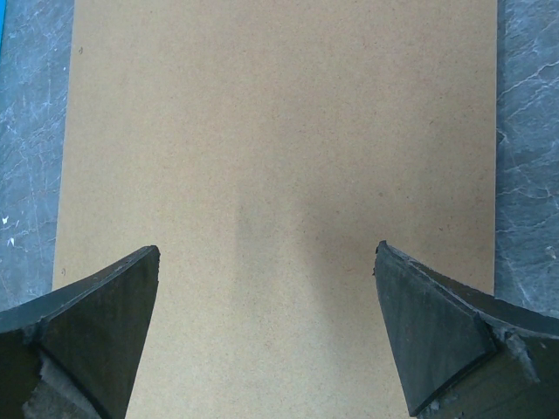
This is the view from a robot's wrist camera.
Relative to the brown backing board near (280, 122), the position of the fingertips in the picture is lower.
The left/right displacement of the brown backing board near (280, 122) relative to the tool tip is 8 millimetres right.
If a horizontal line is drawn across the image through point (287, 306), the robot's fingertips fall above it.
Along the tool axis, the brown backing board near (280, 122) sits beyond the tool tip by 91 millimetres.
